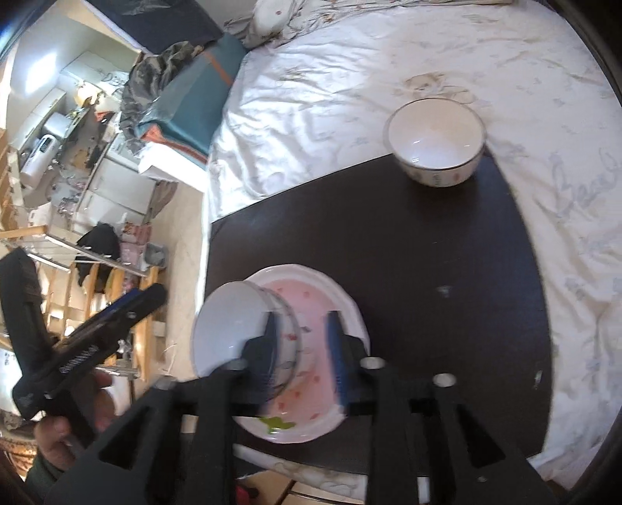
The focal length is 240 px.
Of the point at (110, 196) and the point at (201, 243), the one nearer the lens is the point at (201, 243).
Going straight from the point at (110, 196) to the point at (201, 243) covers 1.52 m.
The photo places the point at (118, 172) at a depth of 1.88 m.
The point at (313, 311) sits 0.26 m from the camera.
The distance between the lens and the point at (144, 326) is 1.21 m.
